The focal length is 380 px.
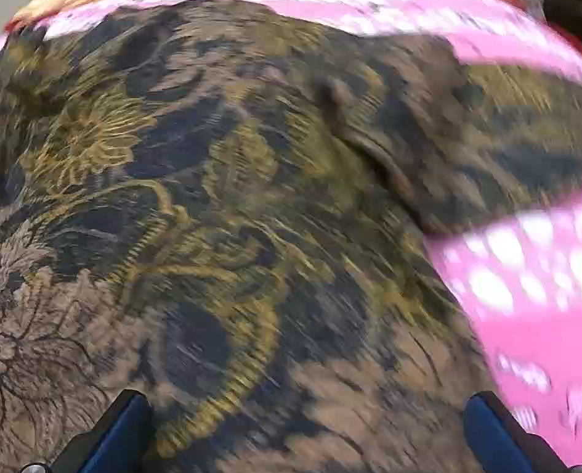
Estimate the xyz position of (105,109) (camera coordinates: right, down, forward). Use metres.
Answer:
(-0.119, -0.085, 0.215)

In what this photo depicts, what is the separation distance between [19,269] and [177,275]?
8.8cm

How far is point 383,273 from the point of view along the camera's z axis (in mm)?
139

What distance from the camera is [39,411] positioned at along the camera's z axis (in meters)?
0.103

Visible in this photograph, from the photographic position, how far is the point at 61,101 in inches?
8.83

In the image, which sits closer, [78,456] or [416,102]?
[78,456]

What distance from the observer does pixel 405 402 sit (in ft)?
0.336

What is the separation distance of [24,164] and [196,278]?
171mm

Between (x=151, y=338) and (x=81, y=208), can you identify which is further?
(x=81, y=208)

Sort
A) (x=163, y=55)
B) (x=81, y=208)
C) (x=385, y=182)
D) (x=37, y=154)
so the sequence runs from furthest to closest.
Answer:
(x=163, y=55) > (x=37, y=154) > (x=81, y=208) > (x=385, y=182)

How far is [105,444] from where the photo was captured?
0.073 m

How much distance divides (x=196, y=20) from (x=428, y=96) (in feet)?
0.615

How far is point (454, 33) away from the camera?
281 mm

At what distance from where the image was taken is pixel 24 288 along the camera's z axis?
0.458 feet

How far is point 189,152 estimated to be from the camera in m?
0.190

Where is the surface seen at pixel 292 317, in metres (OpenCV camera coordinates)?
(0.001, 0.027, 0.124)

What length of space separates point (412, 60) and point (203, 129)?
4.71 inches

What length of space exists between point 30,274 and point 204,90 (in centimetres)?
14.5

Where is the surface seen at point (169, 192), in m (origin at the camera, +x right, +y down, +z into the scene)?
(-0.058, -0.022, 0.174)

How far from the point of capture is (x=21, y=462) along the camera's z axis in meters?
0.089

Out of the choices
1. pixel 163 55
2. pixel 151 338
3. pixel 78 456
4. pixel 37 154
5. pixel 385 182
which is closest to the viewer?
pixel 78 456

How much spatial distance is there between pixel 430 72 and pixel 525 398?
173 millimetres
